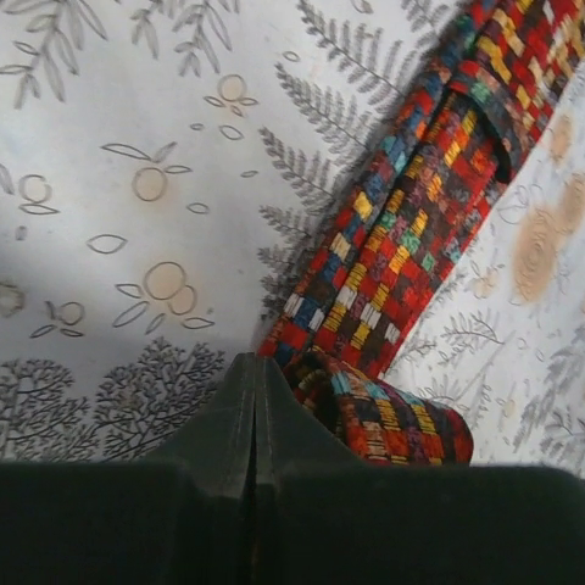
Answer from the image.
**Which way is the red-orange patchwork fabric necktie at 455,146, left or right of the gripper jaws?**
Going by the photo, right.

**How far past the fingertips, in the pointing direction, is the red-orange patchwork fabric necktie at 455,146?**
Around 7.3 cm forward.

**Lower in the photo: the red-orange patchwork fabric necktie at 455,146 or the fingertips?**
The fingertips are lower in the photo.

